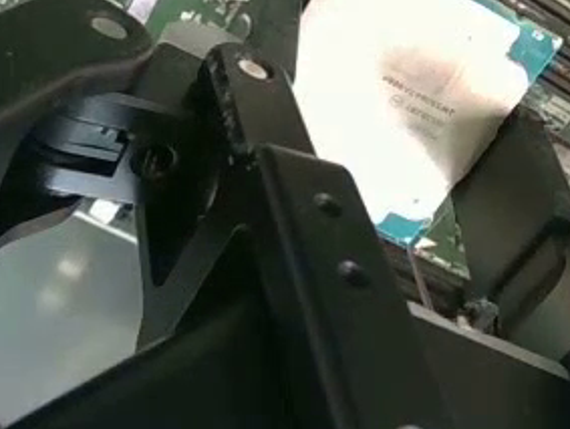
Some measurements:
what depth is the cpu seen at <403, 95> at 0.141 m
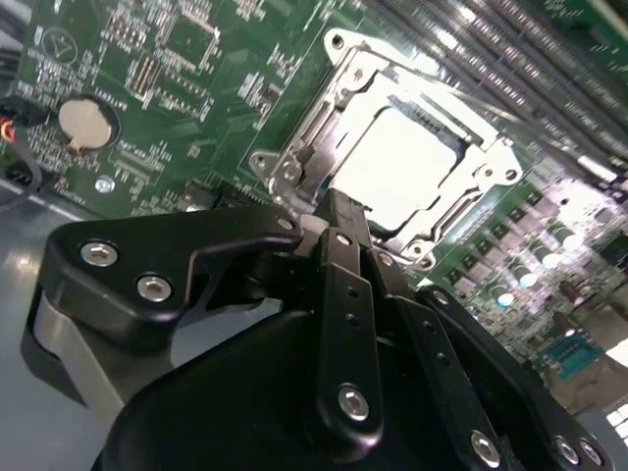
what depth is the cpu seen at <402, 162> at 0.161 m
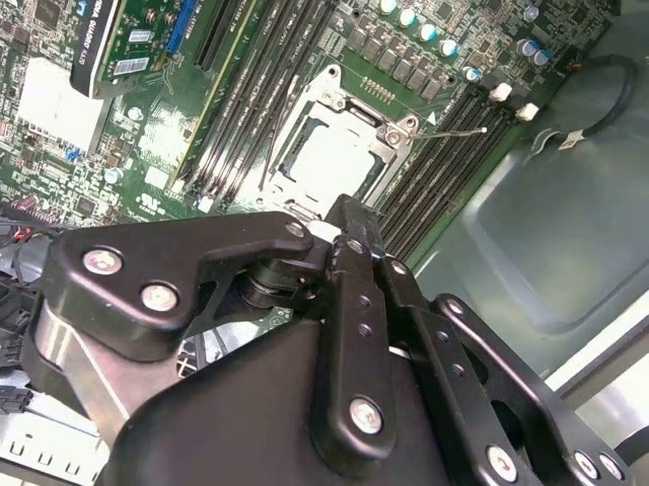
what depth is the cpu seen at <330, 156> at 0.252 m
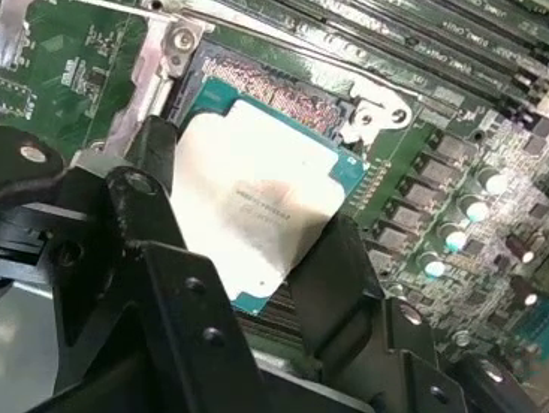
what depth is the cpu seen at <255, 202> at 0.146 m
